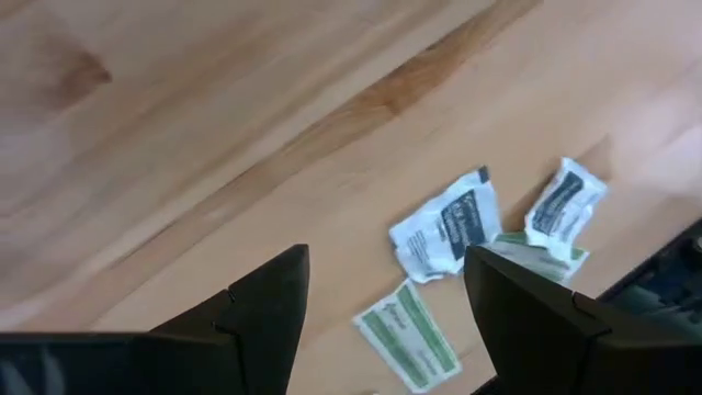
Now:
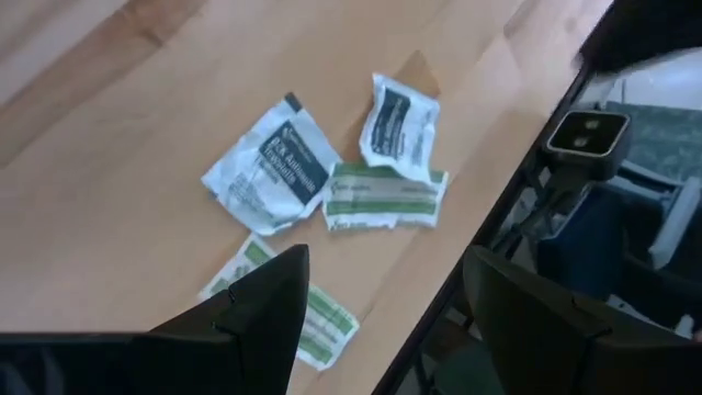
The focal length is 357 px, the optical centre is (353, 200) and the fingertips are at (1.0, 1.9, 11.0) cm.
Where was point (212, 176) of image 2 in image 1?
[399, 228]
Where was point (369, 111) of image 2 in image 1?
[542, 189]
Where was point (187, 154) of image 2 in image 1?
[385, 207]
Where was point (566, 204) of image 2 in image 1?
[700, 314]
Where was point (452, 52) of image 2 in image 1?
[641, 139]
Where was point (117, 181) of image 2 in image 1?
[328, 223]
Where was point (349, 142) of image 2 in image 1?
[515, 214]
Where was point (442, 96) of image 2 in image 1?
[613, 180]
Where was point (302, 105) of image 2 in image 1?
[489, 177]
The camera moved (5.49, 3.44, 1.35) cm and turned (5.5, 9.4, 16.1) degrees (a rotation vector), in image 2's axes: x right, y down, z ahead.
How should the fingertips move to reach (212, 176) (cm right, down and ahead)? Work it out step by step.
Same point in image 1: (399, 228)
Lens distortion: small
Corrected for the turn = (399, 228) rotated by (-5.5, -9.4, -16.1) degrees = (352, 256)
Shift in x = 352 - 212 = 140 px
Pixels from centre = 352 - 353 = -1 px
Depth = (focal length × move right - pixels from centre × move ahead) / shift = (357 × 5.49 - (-1) × 1.35) / 140 = (1959.93 - (-1.35)) / 140 = 1961.28 / 140 = 14.0 cm
Right of the camera = (x - centre x) × depth / focal length = (212 - 353) × 14.0 / 357 = -5.5 cm
Down from the camera = (y - centre y) × depth / focal length = (176 - 200) × 14.0 / 357 = -0.9 cm
Offset = (right, down, depth) - fingertips = (-5.5, -0.9, 14.0) - (1.0, 1.9, 11.0) = (-6.5, -2.8, 3.0) cm
Would the fingertips close on that exact spot? no
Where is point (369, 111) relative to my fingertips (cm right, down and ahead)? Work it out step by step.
Same point in image 1: (542, 189)
Lens distortion: small
Corrected for the turn = (542, 189) rotated by (-5.5, -9.4, -16.1) degrees = (468, 182)
Shift in x = 468 - 369 = 99 px
Pixels from centre = 468 - 353 = 115 px
Depth = (focal length × move right - pixels from centre × move ahead) / shift = (357 × 5.49 - 115 × 1.35) / 99 = (1959.93 - 155.25) / 99 = 1804.68 / 99 = 18.2 cm
Right of the camera = (x - centre x) × depth / focal length = (369 - 353) × 18.2 / 357 = 0.8 cm
Down from the camera = (y - centre y) × depth / focal length = (111 - 200) × 18.2 / 357 = -4.5 cm
Offset = (right, down, depth) - fingertips = (0.8, -4.5, 18.2) - (1.0, 1.9, 11.0) = (-0.2, -6.4, 7.2) cm
Would the fingertips close on that exact spot? no
